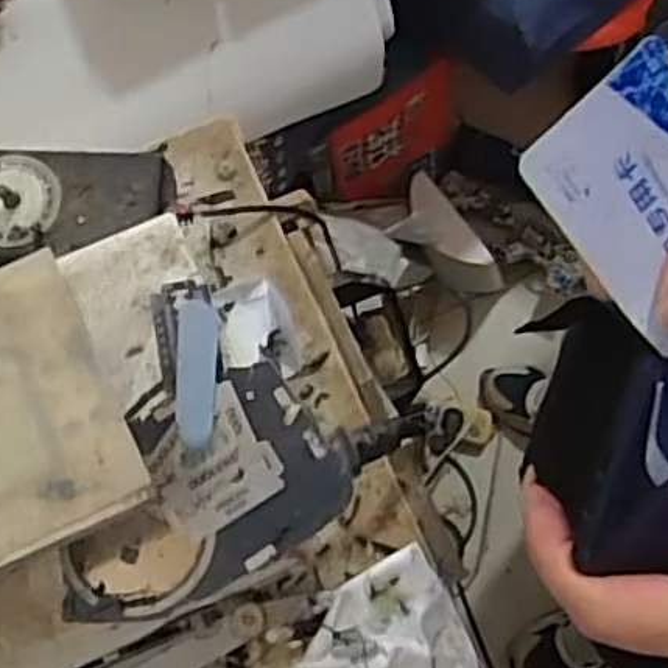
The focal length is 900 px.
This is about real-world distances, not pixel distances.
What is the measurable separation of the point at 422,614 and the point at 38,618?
15.3 cm

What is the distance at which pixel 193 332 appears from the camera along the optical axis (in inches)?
12.54

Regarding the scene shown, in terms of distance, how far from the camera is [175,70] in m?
0.953

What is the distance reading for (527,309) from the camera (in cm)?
151.5

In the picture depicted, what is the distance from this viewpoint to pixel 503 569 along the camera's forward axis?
1388 mm

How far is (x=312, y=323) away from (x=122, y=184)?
0.336 ft

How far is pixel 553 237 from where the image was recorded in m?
1.539

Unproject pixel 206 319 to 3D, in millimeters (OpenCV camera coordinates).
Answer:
(-45, -5, 319)

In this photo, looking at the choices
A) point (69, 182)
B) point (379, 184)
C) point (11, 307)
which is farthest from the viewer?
point (379, 184)

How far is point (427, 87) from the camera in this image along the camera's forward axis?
1214mm

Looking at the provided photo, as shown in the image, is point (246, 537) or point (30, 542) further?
point (246, 537)

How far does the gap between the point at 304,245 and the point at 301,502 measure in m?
0.198

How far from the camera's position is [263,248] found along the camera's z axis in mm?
414

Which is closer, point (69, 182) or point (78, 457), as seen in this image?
point (78, 457)

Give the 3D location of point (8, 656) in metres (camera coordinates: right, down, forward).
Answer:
(-0.108, 0.107, 0.300)

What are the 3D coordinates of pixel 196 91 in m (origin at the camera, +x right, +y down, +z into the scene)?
(-0.147, -0.261, 0.974)

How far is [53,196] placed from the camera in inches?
15.14

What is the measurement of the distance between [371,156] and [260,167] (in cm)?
26.6

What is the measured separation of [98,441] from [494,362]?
4.182 feet

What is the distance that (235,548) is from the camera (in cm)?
30.6

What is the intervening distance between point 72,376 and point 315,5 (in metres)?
0.806

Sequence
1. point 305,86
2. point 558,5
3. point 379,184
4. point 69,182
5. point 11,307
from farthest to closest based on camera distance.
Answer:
1. point 379,184
2. point 558,5
3. point 305,86
4. point 69,182
5. point 11,307

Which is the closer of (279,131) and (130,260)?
(130,260)
